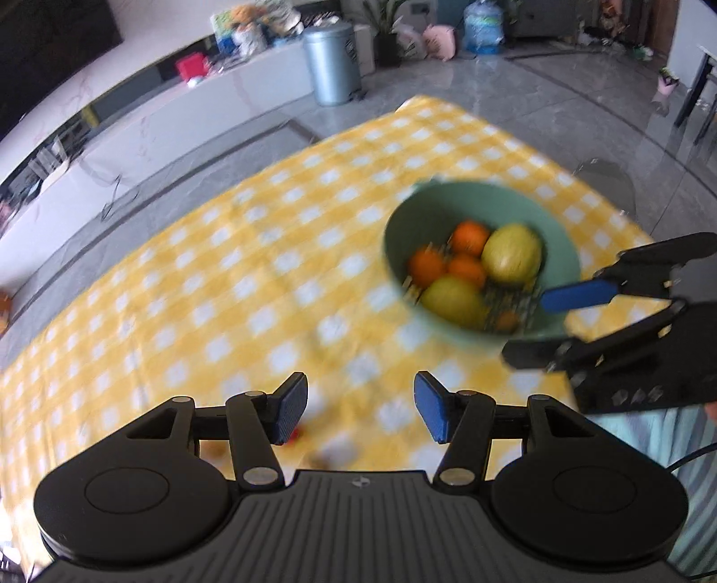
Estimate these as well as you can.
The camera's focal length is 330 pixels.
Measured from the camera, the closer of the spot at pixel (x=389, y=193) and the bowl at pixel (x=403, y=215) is the bowl at pixel (x=403, y=215).
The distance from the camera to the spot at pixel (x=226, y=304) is 39 cm.
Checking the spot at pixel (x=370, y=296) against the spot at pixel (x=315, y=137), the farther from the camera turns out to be the spot at pixel (x=315, y=137).
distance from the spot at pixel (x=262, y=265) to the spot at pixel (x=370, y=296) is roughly 15 cm
